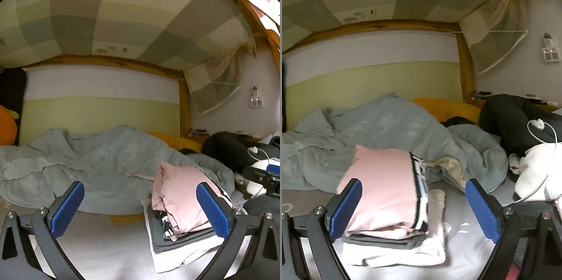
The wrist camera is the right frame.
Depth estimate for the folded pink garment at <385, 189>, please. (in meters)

0.212 m

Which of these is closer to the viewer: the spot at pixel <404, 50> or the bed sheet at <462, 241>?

the bed sheet at <462, 241>

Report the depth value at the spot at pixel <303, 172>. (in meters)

0.411 m

